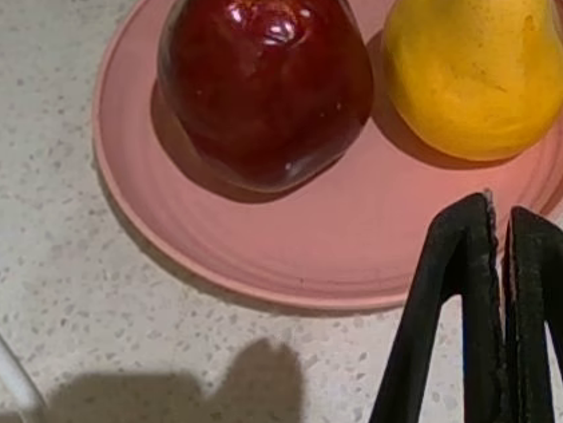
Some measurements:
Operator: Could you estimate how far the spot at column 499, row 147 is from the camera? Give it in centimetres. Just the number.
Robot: 30.7
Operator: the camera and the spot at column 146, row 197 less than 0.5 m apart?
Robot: Yep.
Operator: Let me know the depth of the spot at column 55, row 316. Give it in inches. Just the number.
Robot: 12.4
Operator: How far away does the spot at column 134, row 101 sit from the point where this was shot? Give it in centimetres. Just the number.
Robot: 34.9
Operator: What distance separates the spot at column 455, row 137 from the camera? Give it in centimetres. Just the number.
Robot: 30.5
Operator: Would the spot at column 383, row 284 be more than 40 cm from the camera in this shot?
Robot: Nope.
